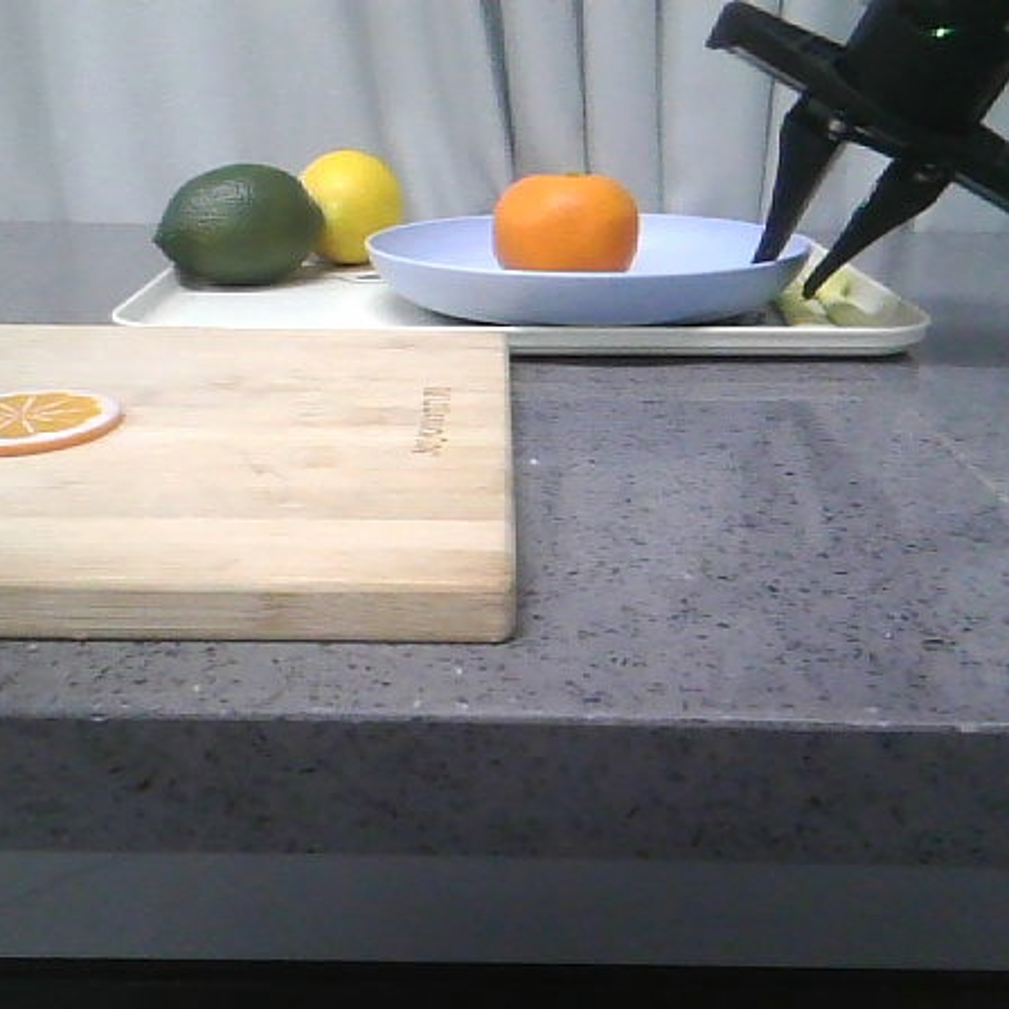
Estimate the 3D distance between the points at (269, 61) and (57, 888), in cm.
66.0
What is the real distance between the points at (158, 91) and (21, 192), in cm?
12.8
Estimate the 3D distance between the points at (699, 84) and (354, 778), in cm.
68.3
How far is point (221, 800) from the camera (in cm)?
25.5
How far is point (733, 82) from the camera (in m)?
0.79
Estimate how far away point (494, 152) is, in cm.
80.3
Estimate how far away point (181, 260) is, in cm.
59.8
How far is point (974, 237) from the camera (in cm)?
82.7
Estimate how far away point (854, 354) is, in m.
0.49
